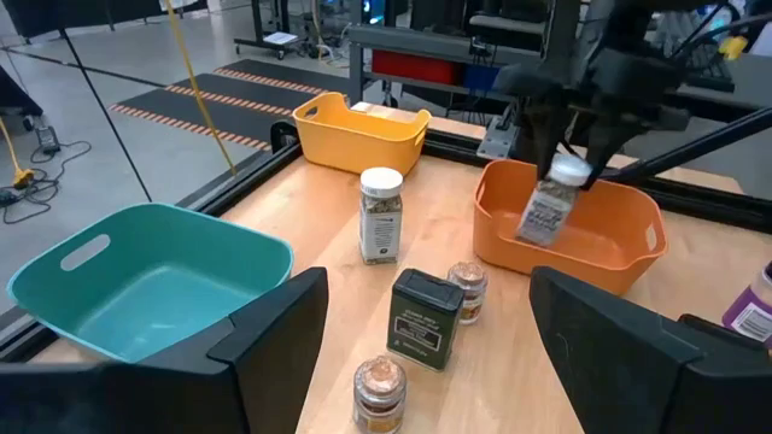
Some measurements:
Is the orange tray near column 609, row 245's pixel x-coordinate greater than half the image width?
=> Yes
If the arm reached for the image centre instead of the teal tray near column 146, row 277, which way would it need to shift to reach the teal tray near column 146, row 277, right or left?
=> Left
If a printed copy of the photo were rotated by 180 degrees twice, where would the teal tray near column 146, row 277 be, right or left?
=> Left
